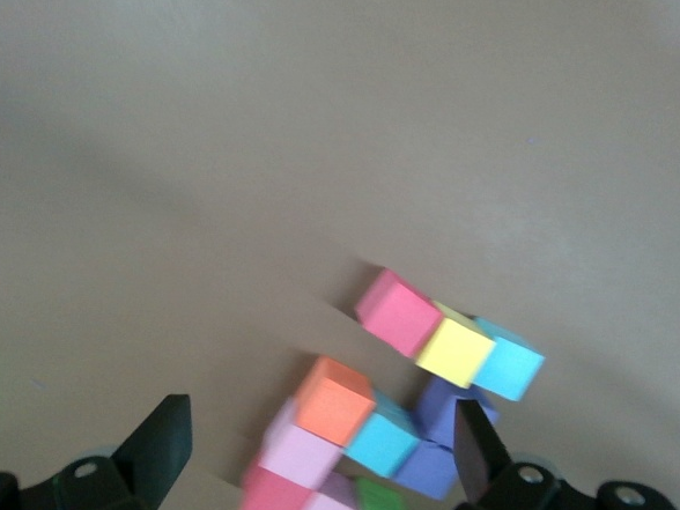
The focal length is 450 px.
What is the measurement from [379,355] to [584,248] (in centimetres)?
26.9

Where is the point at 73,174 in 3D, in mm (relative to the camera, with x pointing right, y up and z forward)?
(-269, 82, 457)

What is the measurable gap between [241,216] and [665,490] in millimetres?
662

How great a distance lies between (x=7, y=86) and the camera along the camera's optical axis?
436 mm

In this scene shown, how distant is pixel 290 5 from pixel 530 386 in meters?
0.508

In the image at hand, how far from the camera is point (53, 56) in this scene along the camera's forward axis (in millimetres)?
433

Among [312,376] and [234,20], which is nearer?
[234,20]

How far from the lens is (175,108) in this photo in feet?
1.476

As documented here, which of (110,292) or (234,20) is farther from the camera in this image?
(110,292)

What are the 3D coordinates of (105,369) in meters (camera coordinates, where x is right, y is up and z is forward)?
(-0.260, -0.127, 0.503)

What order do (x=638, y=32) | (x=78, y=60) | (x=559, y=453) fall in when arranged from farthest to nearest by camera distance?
(x=559, y=453) → (x=638, y=32) → (x=78, y=60)

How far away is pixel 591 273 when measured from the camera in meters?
0.518

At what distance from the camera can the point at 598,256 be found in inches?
20.22

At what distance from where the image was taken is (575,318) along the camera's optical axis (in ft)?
1.735

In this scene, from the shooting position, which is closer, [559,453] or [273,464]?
[273,464]

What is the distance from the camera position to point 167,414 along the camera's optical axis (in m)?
0.136

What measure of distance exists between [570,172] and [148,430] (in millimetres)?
499

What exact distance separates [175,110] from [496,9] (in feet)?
1.122

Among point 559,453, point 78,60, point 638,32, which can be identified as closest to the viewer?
point 78,60

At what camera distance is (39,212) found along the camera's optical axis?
46.3 centimetres

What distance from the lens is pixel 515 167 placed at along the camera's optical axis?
485 mm

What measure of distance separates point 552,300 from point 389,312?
214 millimetres

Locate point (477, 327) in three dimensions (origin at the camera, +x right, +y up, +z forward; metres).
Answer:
(0.148, -0.078, 0.478)
